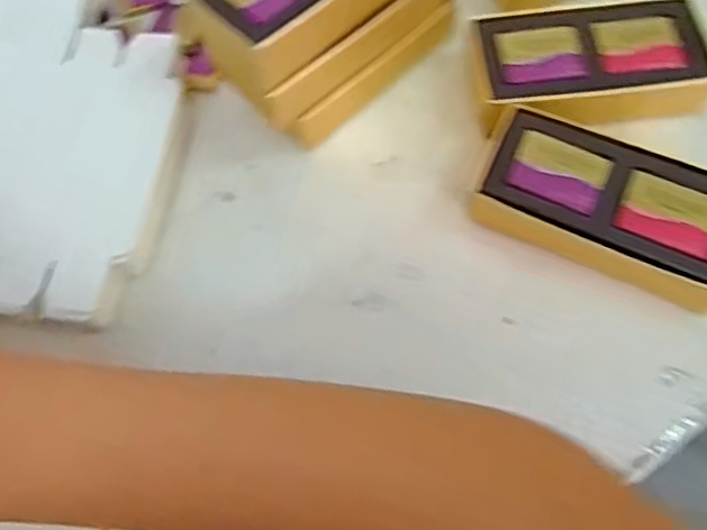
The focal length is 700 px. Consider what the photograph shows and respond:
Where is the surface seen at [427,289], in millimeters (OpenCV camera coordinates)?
(35, 10, 343)

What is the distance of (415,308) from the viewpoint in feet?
1.120

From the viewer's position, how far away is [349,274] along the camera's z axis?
1.146 feet

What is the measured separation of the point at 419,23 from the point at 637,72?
0.367ft

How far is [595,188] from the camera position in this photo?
321 millimetres

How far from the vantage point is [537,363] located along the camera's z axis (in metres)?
0.329

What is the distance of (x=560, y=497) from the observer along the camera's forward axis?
226 millimetres

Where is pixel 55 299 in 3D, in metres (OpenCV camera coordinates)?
(-0.139, 0.015, 0.328)

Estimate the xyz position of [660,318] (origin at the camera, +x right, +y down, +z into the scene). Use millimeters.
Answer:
(138, 22, 326)

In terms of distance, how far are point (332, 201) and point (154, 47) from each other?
131 mm

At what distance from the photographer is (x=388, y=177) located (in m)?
0.365

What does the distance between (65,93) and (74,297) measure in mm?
114

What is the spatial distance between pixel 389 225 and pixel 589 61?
13.0 centimetres

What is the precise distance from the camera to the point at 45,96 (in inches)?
14.20

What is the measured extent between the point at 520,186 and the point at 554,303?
0.189 ft

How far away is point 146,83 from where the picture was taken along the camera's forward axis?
36.0cm

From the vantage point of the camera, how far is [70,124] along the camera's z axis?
35.5 centimetres
